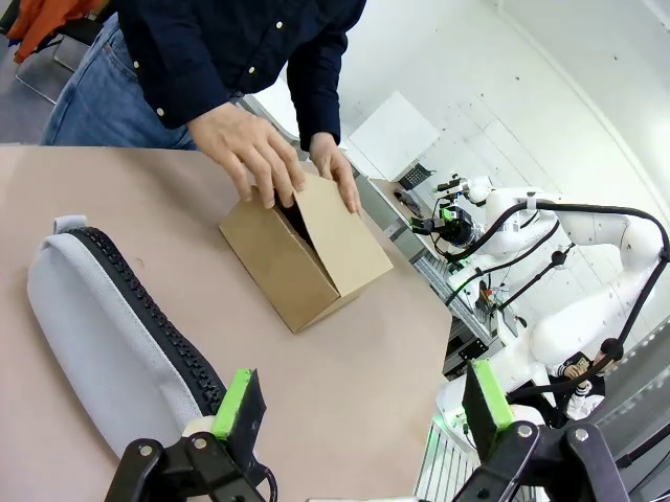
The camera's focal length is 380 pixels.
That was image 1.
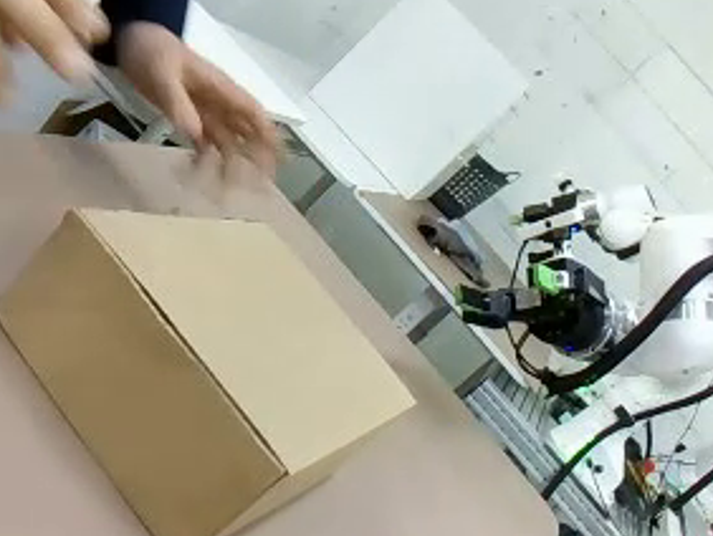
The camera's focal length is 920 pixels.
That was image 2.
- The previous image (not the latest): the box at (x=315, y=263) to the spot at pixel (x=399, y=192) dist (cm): 187
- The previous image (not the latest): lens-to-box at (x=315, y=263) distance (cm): 44
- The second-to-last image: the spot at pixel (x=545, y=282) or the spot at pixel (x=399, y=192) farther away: spot at pixel (x=545, y=282)
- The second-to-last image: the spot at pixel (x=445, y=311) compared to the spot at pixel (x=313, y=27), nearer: spot at pixel (x=313, y=27)
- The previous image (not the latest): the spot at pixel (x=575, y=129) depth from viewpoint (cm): 272
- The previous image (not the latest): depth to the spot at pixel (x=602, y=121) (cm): 261
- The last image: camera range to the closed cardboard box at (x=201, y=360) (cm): 44
